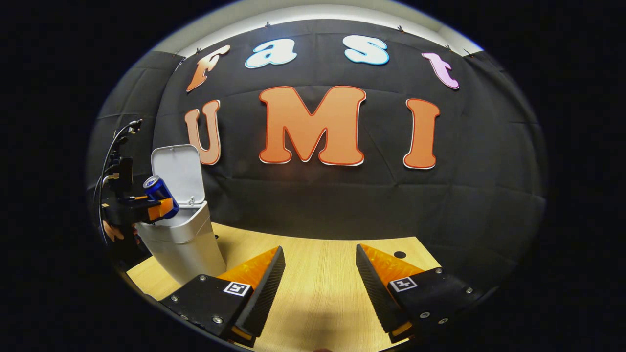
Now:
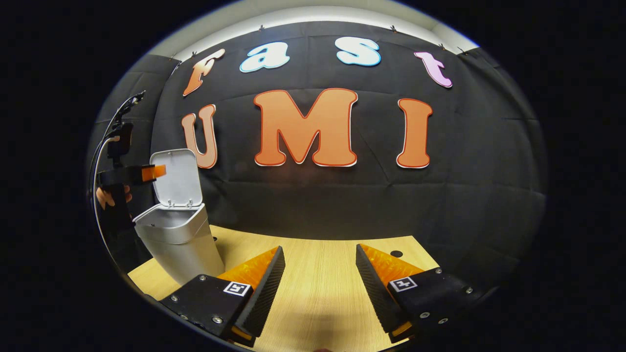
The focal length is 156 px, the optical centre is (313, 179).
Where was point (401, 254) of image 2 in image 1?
[404, 255]
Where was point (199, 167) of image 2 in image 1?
[202, 163]
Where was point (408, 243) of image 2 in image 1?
[411, 244]
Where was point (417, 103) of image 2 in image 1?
[425, 104]
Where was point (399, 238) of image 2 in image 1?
[403, 239]
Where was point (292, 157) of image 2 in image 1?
[297, 154]
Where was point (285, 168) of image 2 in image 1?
[291, 166]
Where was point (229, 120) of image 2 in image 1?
[234, 116]
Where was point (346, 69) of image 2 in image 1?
[354, 67]
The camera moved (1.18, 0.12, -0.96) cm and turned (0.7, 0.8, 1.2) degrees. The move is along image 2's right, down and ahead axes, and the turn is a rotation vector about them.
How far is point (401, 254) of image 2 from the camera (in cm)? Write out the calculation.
Match in image 1: (404, 255)
Lens distortion: too large to triangulate
Estimated depth ≈ 49.2 cm
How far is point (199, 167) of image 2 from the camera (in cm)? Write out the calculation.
Match in image 1: (202, 163)
Lens distortion: too large to triangulate
Estimated depth ≈ 56.7 cm
